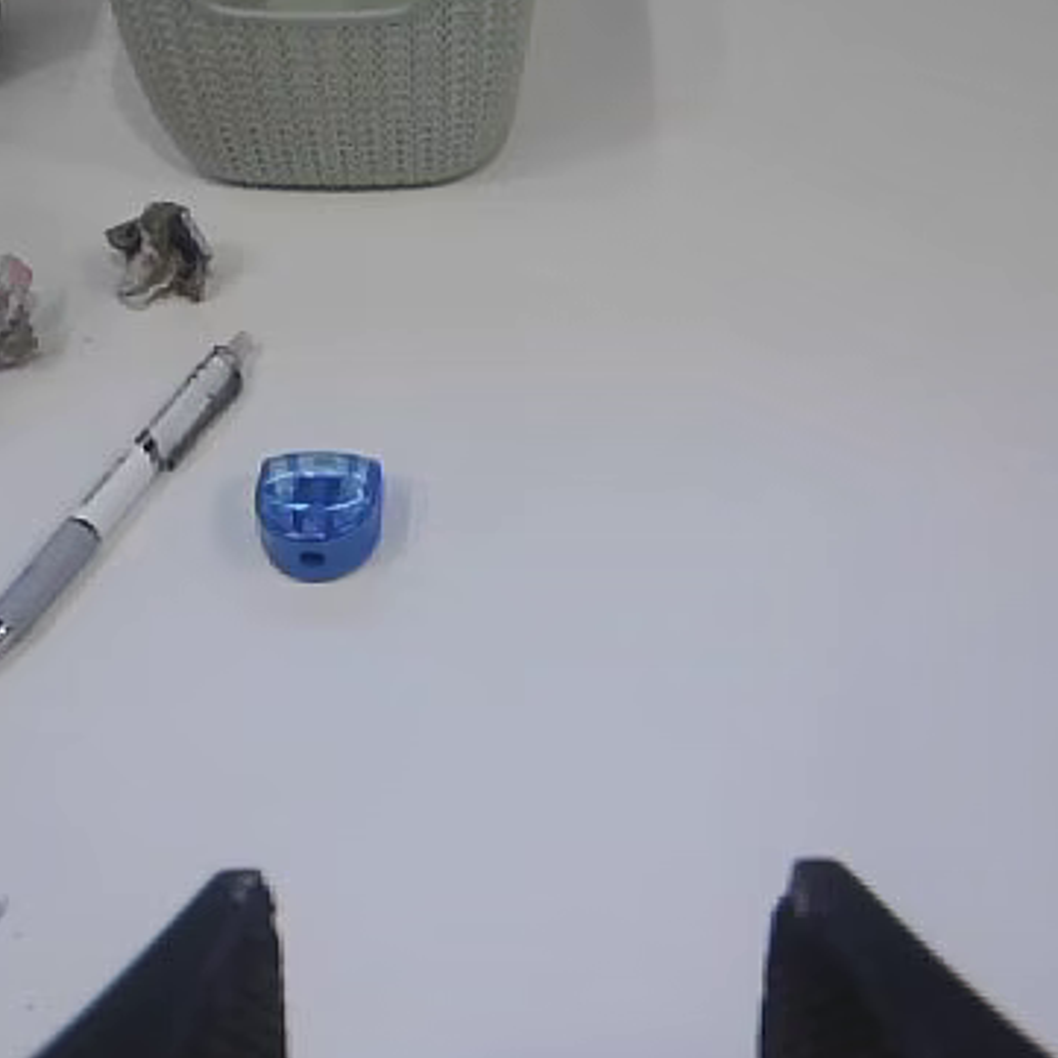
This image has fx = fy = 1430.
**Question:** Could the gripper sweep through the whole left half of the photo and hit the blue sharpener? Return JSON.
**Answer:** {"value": "yes"}

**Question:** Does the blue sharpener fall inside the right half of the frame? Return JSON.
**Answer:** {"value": "no"}

